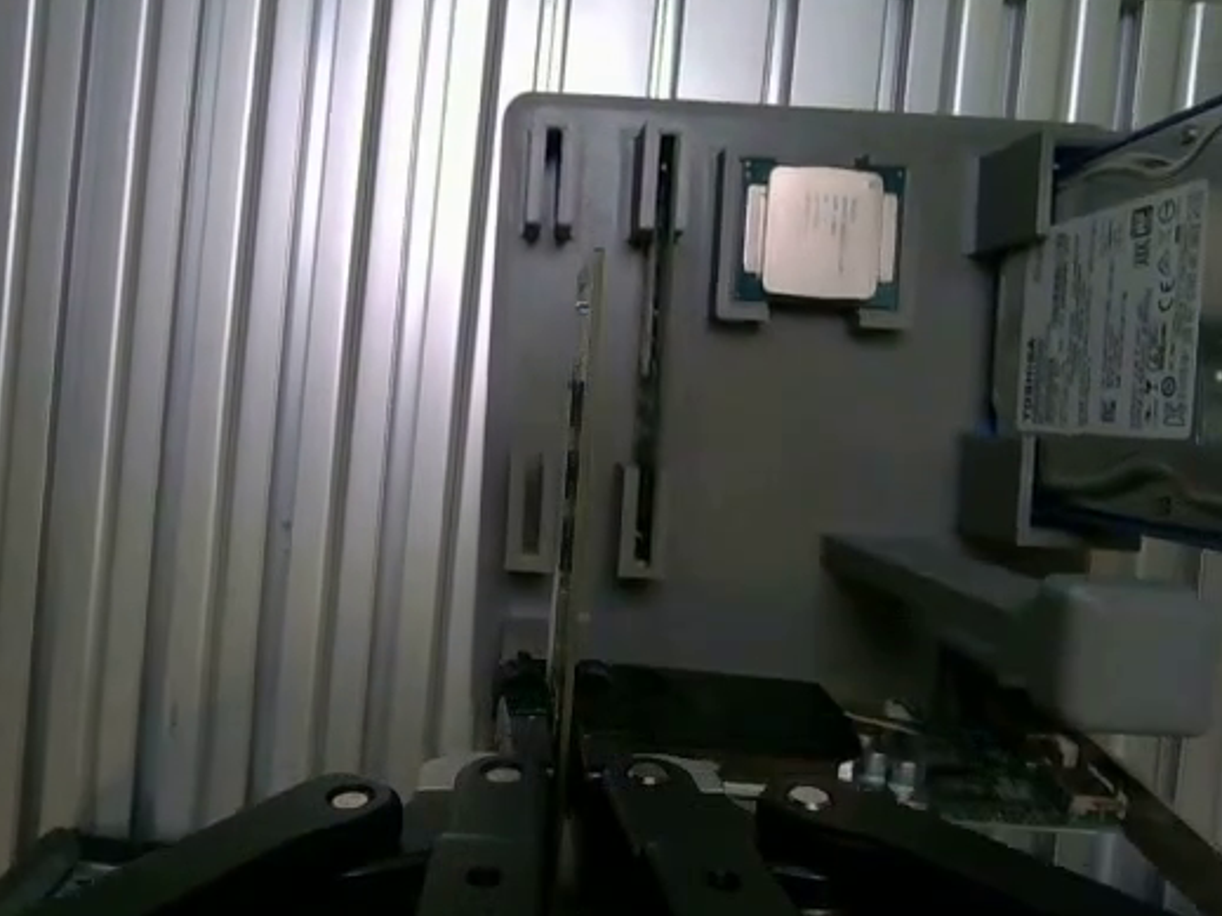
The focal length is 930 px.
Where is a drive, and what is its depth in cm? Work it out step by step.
Location: (1117, 321)
Opposite edges: (1113, 147), (1113, 528)
Size in pixels = 528 - 147 = 381 px
Real size ≈ 10.3 cm
Distance = focal length * real size / size in pixels = 930 * 10.3 / 381 = 25.1 cm
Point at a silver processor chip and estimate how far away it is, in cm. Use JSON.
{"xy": [820, 231], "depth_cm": 29.5}
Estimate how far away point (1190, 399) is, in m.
0.212
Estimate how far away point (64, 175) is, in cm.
32.3
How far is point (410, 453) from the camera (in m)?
0.323
